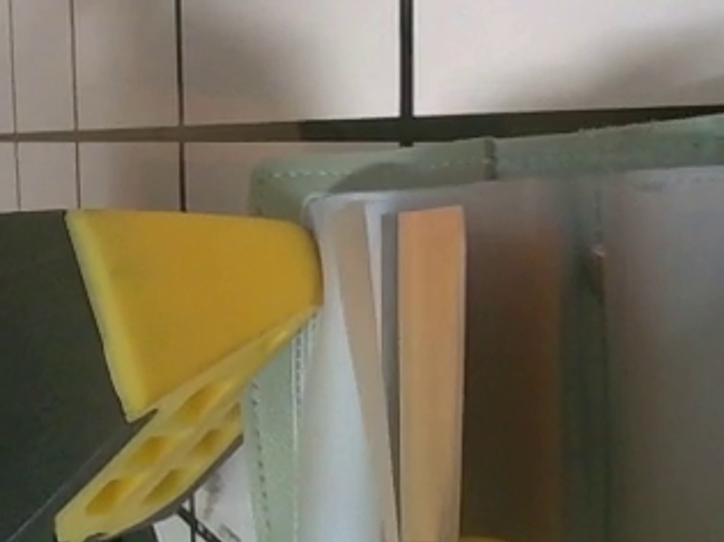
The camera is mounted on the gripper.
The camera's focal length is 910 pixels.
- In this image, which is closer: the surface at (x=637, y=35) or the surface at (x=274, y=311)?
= surface at (x=637, y=35)
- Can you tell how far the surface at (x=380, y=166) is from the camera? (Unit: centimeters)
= 14.0
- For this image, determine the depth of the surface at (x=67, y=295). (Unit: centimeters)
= 14.2
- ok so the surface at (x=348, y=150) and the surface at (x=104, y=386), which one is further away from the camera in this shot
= surface at (x=348, y=150)
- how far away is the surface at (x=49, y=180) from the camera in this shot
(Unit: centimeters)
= 35.2
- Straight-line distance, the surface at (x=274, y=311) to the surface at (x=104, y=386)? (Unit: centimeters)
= 2.8
